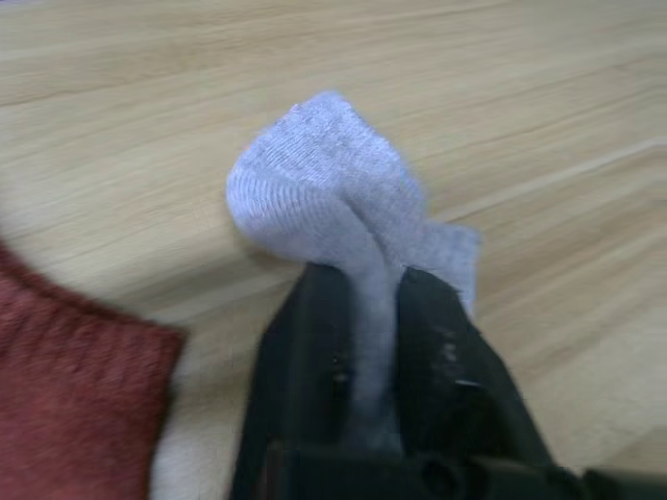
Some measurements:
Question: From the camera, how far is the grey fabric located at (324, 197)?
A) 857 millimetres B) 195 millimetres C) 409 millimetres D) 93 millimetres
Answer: D

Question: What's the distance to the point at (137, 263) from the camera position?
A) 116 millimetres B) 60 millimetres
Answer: A

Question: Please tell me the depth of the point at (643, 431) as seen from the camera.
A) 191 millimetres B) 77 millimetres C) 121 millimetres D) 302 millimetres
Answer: C

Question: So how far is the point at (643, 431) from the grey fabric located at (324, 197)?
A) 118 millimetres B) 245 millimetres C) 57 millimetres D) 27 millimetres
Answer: A

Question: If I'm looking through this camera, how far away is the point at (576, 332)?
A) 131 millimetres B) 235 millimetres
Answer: A

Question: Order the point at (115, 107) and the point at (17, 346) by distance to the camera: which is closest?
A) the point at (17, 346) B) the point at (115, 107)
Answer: A

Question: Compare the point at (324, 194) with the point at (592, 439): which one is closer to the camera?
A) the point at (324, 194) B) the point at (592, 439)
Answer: A

